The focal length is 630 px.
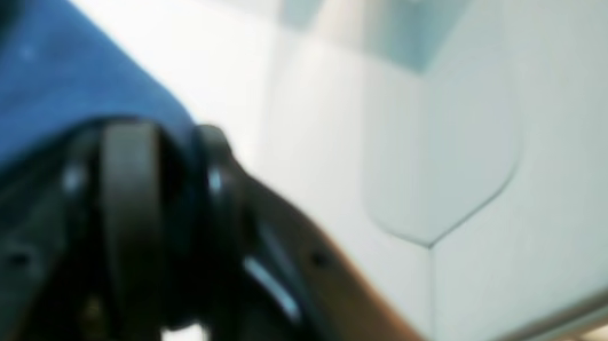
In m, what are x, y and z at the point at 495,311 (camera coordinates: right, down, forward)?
(0.113, 0.087, 0.411)

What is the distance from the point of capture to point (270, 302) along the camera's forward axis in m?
0.081

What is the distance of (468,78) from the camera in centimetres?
53.2

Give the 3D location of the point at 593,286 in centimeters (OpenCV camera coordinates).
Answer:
(14.3, 6.0, 35.2)

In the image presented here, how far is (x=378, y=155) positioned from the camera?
530mm

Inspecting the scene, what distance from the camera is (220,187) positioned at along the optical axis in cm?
9.5

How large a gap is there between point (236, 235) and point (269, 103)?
0.421 meters

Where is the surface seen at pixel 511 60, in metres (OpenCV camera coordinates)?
(0.142, -0.077, 0.492)

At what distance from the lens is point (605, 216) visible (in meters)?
0.363

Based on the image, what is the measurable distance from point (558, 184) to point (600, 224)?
0.145 feet

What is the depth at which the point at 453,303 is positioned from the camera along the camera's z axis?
1.477ft

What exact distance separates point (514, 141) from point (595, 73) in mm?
64

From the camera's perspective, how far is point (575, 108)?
16.30 inches

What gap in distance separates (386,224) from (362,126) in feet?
0.299

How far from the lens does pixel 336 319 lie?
72 mm

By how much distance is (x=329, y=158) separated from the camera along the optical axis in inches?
19.89

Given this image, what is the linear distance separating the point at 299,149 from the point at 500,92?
14.6 centimetres

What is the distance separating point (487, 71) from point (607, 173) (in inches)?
6.30
